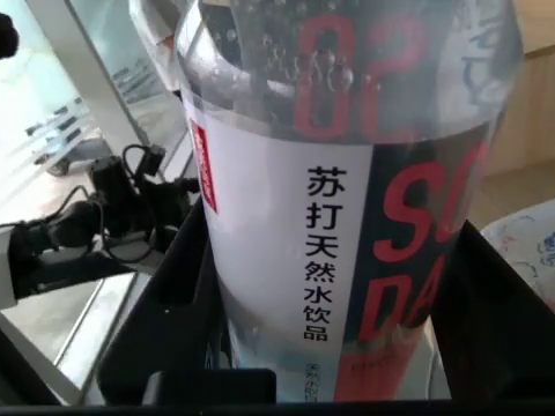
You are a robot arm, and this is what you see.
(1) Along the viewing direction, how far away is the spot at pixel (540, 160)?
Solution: Roughly 792 mm.
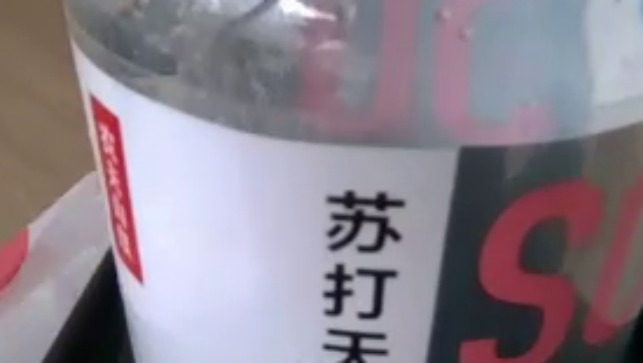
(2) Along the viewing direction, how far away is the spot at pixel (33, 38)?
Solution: Roughly 391 mm.
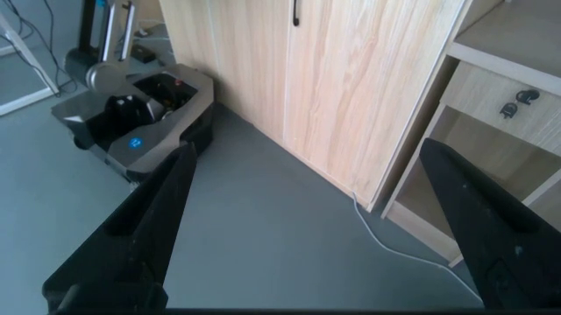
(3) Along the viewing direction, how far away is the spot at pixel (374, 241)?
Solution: Roughly 998 mm.
